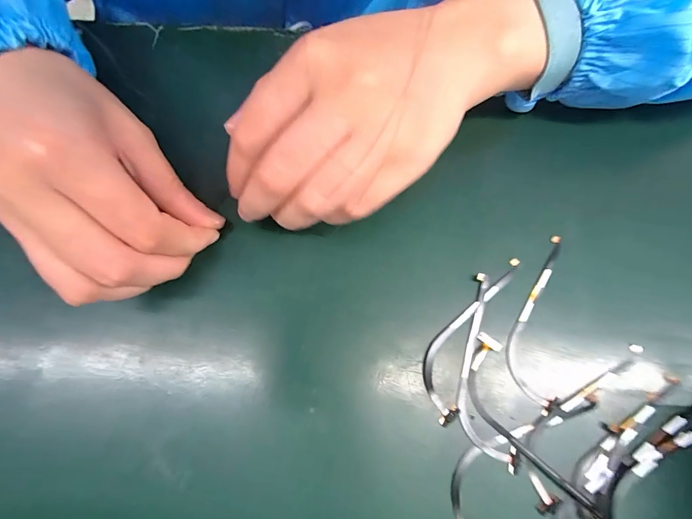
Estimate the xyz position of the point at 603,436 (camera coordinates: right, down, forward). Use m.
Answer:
(0.116, 0.080, 0.164)

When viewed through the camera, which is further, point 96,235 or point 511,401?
point 511,401

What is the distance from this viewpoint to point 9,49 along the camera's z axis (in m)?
0.145

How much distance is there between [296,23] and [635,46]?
20.1 centimetres

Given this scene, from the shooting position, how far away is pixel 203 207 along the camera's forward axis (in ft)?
0.581

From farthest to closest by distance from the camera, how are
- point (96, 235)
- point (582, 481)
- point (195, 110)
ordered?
point (195, 110) > point (582, 481) > point (96, 235)

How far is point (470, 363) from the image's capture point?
17.1cm

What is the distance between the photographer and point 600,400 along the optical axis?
0.553 ft

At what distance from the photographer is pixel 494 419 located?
0.166 metres

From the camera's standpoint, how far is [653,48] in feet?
0.535

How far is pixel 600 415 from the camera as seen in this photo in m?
0.167

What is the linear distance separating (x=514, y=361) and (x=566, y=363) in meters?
0.025

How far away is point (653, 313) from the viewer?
0.189 meters

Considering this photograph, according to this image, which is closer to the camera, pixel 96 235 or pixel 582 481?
pixel 96 235

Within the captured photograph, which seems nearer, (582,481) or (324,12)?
(582,481)

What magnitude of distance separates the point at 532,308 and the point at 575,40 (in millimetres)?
128

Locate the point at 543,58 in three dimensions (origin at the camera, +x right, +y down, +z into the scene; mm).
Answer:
(92, -93, 168)

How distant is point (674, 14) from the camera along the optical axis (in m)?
0.155

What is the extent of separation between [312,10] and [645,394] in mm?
289

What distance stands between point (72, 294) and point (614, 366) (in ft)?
0.784

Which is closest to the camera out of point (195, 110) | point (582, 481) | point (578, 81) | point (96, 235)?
point (96, 235)

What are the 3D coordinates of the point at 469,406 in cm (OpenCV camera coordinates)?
(5.7, 6.7, 16.7)
